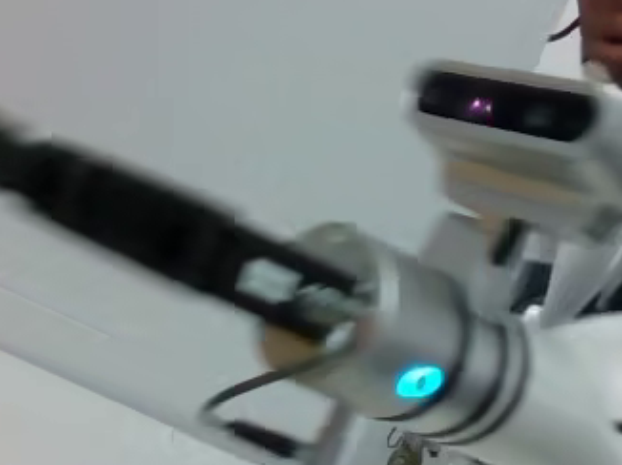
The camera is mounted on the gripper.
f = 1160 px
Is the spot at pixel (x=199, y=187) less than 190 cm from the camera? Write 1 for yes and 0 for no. 1
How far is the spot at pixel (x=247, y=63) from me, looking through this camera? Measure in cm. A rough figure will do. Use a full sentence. The distance from the camera to the spot at pixel (x=247, y=63) is 79 cm.
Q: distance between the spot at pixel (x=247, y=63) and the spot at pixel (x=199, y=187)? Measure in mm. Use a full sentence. The spot at pixel (x=199, y=187) lies at a distance from the spot at pixel (x=247, y=63) of about 89 mm.
